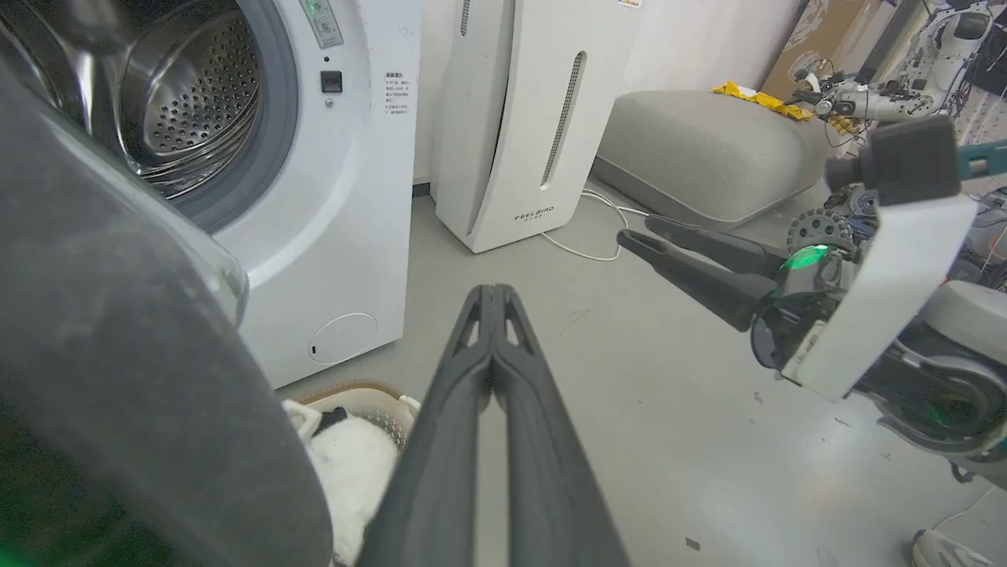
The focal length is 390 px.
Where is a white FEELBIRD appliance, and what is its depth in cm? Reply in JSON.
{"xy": [540, 52], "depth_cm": 70.9}
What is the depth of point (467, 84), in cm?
81.3
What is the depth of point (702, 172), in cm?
123.5
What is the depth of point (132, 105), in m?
0.58
